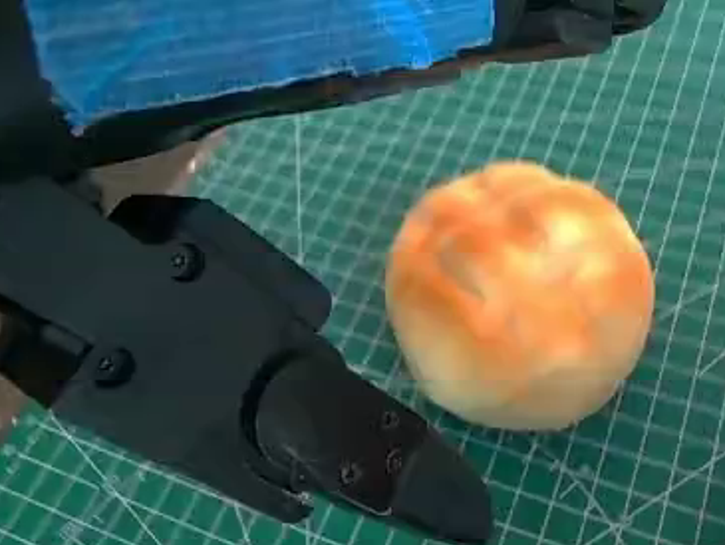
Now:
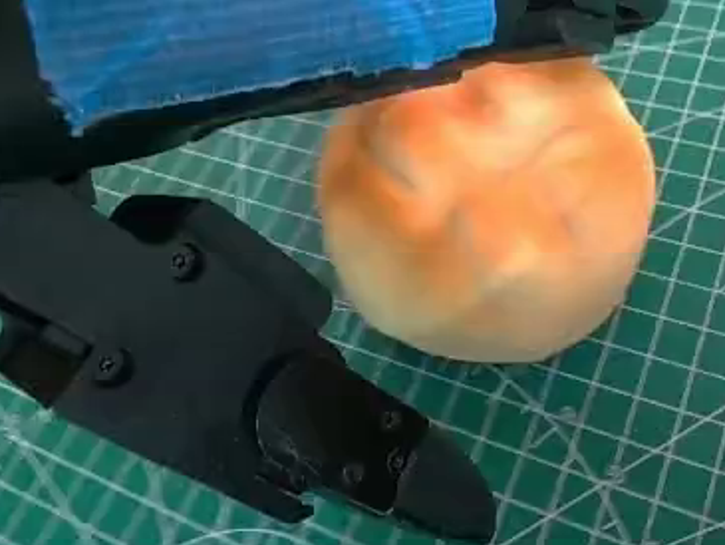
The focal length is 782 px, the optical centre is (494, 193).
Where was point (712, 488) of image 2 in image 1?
[699, 528]
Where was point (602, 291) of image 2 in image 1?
[611, 368]
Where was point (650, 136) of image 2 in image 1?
[643, 245]
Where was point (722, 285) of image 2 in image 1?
[701, 369]
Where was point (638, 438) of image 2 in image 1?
[641, 489]
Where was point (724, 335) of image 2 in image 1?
[703, 408]
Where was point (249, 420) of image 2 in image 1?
on the gripper
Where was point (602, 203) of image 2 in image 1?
[620, 310]
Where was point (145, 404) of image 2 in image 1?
on the gripper
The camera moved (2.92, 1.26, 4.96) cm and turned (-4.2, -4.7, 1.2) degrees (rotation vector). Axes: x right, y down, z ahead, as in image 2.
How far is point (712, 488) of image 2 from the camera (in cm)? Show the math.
Match in image 1: (699, 528)
Lens distortion: small
Corrected for the turn = (699, 528) rotated by (4.2, 4.7, -1.2) degrees = (769, 465)
Shift in x = 769 − 712 = 57 px
Pixels from centre = 769 − 494 = 275 px
Depth = (focal length × move right − pixels from centre × move ahead) ÷ shift = (782 × 2.92 − 275 × 4.96) ÷ 57 = (2283.44 − 1364) ÷ 57 = 919.44 ÷ 57 = 16.1 cm
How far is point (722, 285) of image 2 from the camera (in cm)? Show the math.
Match in image 1: (701, 369)
Lens distortion: small
Corrected for the turn = (701, 369) rotated by (4.2, 4.7, -1.2) degrees = (771, 308)
Shift in x = 771 − 722 = 49 px
Pixels from centre = 771 − 494 = 277 px
Depth = (focal length × move right − pixels from centre × move ahead) ÷ shift = (782 × 2.92 − 277 × 4.96) ÷ 49 = (2283.44 − 1373.92) ÷ 49 = 909.52 ÷ 49 = 18.6 cm
